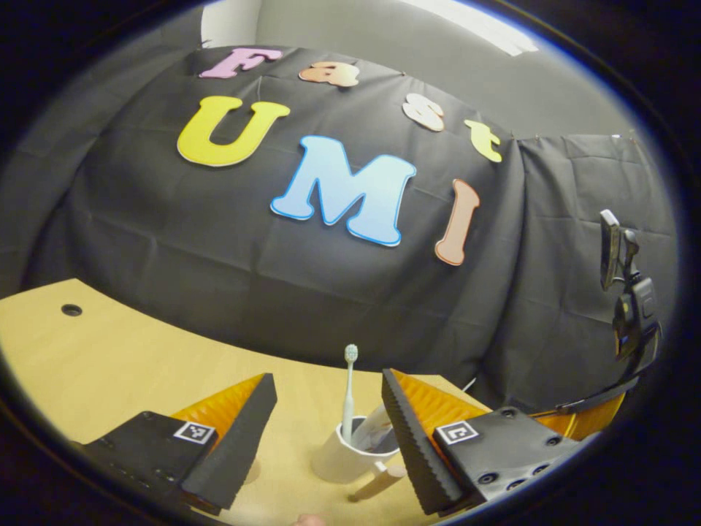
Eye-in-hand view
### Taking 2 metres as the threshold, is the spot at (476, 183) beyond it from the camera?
no

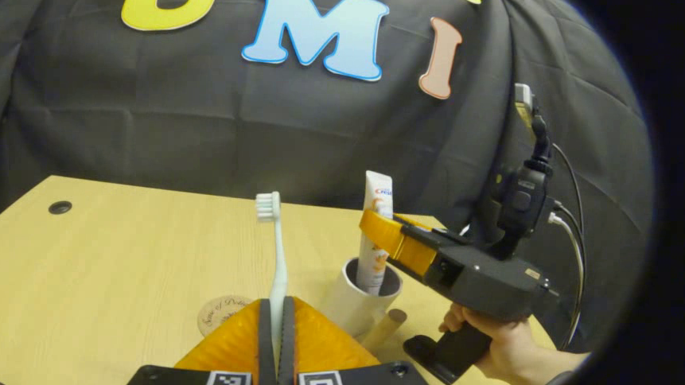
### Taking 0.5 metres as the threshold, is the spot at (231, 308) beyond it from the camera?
no

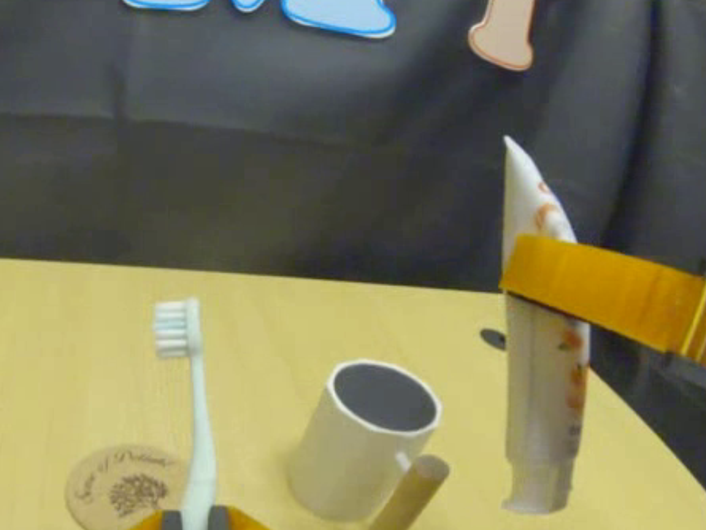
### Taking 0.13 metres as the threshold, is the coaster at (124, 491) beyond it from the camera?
yes

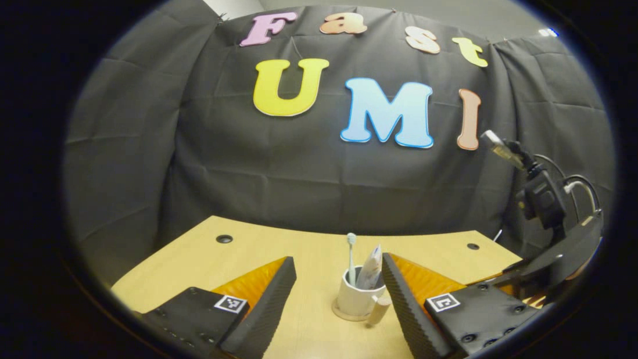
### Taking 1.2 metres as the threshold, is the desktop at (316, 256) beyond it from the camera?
no

